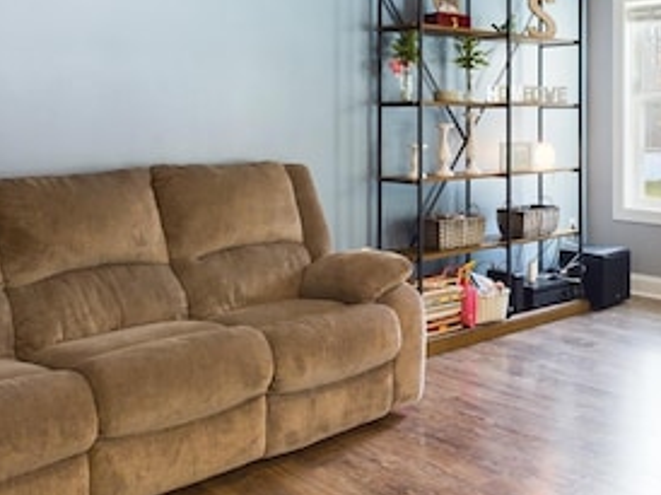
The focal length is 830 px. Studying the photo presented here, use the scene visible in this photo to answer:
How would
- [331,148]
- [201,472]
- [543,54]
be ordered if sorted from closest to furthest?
[201,472] → [331,148] → [543,54]

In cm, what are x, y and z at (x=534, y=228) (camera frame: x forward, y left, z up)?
(498, -125, 12)

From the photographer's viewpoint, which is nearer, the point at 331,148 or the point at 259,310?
the point at 259,310

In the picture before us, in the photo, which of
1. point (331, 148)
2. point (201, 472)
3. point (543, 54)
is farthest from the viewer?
point (543, 54)

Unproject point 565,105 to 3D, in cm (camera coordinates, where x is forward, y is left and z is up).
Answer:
(513, -152, 91)

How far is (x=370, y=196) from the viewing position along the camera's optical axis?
4.57m

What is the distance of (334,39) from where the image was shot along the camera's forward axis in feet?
14.1

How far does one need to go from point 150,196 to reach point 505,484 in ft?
5.88

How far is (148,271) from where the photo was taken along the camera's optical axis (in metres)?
3.45

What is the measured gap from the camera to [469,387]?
392cm

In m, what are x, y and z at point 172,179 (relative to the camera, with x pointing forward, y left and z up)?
(3.63, 0.65, 0.30)

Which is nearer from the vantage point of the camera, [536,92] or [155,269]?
[155,269]

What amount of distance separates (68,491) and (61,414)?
0.83ft

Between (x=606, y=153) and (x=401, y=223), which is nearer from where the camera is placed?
(x=401, y=223)

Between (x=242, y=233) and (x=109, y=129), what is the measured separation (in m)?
0.72

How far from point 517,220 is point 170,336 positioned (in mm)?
2534

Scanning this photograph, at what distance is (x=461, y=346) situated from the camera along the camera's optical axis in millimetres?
4548

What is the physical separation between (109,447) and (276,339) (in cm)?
65

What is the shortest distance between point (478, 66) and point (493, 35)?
29cm

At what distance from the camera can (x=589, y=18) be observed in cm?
566

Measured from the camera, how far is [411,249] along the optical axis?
466 centimetres

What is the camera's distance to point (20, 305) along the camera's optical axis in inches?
124

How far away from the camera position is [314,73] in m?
4.26
